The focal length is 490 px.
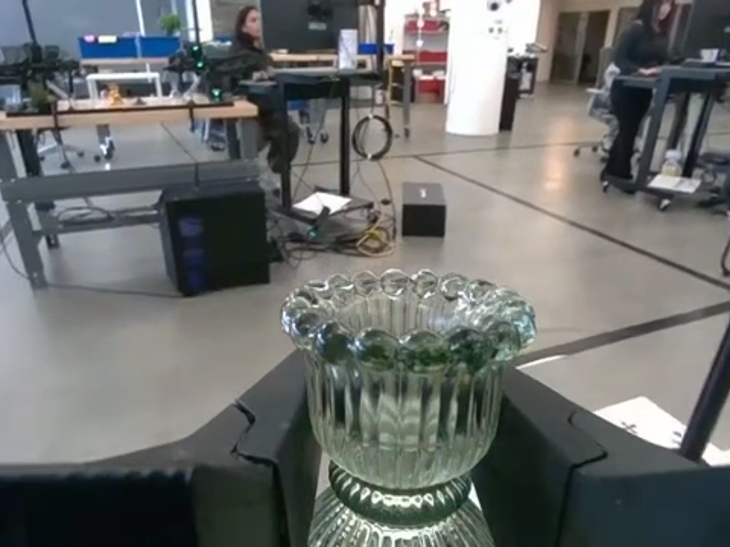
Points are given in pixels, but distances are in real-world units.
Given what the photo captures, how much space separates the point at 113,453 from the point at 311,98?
2.21 metres

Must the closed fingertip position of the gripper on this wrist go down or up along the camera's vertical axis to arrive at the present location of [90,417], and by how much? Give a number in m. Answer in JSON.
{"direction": "down", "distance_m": 0.461}

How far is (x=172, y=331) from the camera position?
2078 mm

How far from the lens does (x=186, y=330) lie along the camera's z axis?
2.09 meters

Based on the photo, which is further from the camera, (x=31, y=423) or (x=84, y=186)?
(x=84, y=186)

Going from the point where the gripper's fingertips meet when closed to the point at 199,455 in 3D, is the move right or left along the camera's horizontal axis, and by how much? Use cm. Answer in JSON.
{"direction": "left", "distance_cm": 2.6}

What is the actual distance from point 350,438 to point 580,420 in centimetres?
3.3

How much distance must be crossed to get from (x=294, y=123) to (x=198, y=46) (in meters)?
0.73

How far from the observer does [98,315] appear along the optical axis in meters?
2.19

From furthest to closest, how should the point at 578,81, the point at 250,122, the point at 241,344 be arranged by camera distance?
the point at 578,81 > the point at 250,122 > the point at 241,344

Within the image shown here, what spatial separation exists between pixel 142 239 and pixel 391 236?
1550mm

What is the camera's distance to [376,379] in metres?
0.07

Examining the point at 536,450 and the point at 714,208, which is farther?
the point at 714,208

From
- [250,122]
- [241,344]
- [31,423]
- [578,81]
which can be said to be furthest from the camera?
[578,81]

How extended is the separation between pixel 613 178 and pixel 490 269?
2.00m

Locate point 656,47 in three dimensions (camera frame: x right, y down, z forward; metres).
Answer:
(2.113, -1.642, 3.651)

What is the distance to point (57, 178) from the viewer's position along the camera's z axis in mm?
2235

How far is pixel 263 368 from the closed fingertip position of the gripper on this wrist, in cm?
182.0

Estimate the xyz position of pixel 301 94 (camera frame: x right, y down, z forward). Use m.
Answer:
(-0.373, -1.047, 2.879)

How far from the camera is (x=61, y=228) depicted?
8.142 feet

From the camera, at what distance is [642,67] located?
3.69 meters

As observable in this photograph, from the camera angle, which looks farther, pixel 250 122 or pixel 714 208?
pixel 714 208

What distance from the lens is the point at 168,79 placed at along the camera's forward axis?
2637 mm

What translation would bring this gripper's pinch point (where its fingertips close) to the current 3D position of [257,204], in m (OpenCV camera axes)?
(-0.518, -0.349, 2.219)

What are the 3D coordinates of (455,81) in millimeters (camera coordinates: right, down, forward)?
(956, -2049, 5293)

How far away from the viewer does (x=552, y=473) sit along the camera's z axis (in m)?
0.07

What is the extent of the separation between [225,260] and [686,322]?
212.2 centimetres
